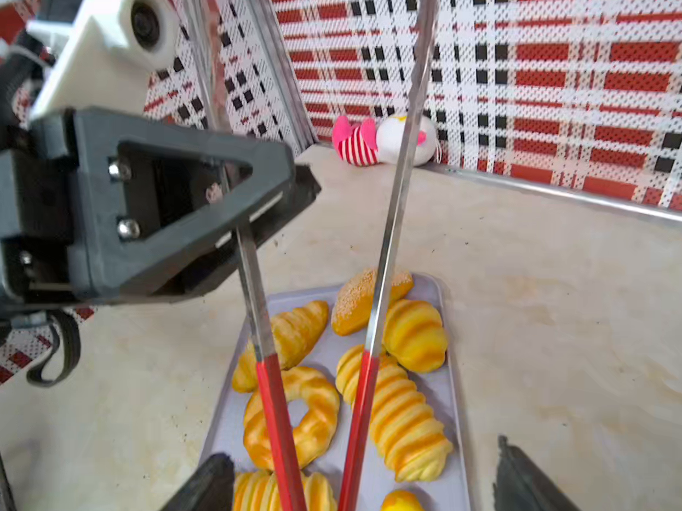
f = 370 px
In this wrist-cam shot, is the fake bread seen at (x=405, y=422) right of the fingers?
yes

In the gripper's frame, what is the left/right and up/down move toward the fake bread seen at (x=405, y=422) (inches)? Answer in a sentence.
It's 1.6 inches to the right and 6.8 inches down in the gripper's frame.

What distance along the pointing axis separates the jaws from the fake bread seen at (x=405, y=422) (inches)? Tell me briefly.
6.8 inches ahead.

